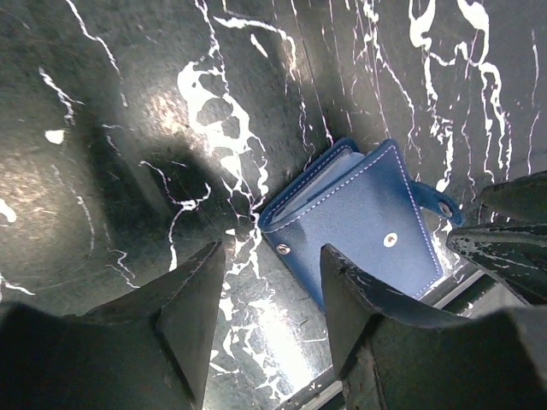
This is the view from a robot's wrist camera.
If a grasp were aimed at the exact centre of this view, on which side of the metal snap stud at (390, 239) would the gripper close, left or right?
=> left
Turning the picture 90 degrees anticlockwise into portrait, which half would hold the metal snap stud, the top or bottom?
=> top
